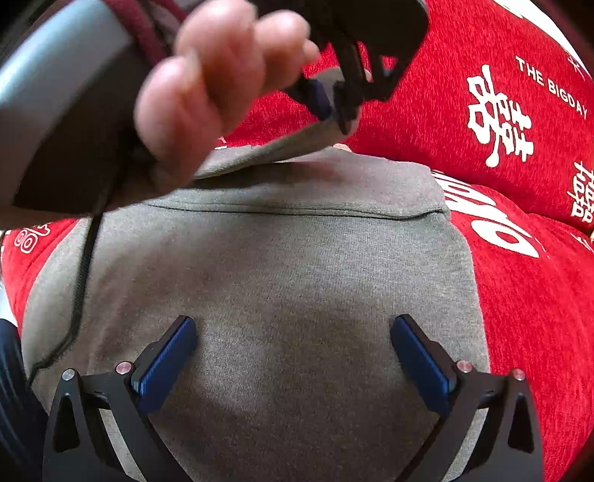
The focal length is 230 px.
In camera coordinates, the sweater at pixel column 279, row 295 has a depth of 12.4 centimeters.
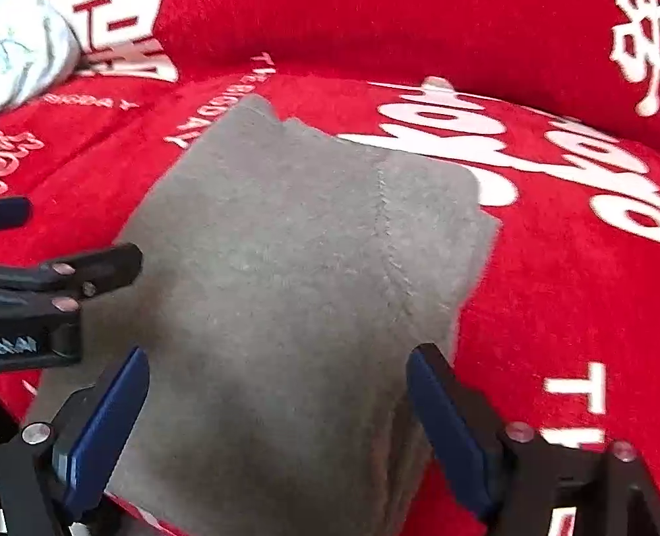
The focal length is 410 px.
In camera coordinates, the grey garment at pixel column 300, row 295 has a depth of 18.4 centimeters.
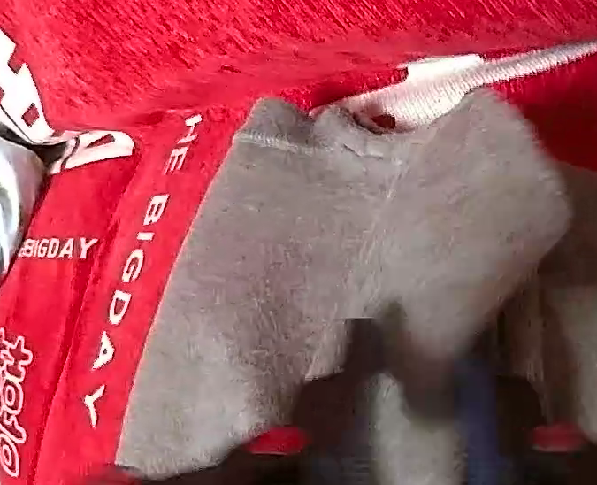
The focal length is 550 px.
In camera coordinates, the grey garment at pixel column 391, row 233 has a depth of 15.8 centimeters.
